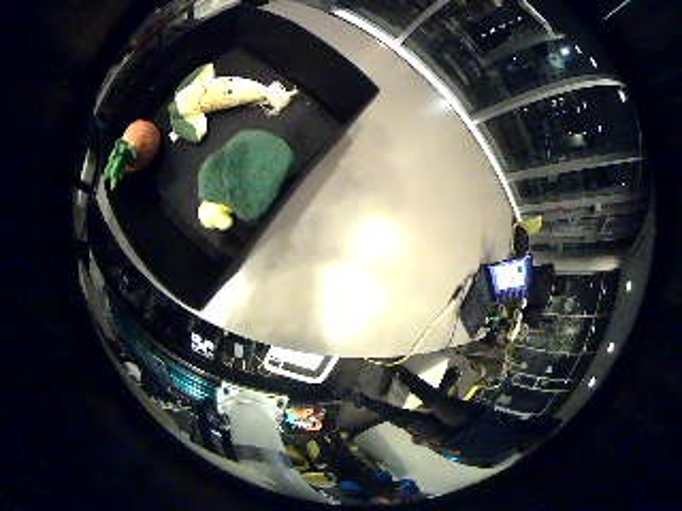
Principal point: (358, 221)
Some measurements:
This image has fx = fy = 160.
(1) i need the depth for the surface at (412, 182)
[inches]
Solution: 16.6
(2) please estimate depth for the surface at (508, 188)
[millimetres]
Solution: 1958
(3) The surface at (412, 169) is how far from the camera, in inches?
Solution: 16.7
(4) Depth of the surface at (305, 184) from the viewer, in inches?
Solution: 11.4
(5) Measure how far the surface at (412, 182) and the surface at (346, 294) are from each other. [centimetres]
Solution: 32.6
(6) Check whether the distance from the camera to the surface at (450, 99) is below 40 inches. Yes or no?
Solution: no
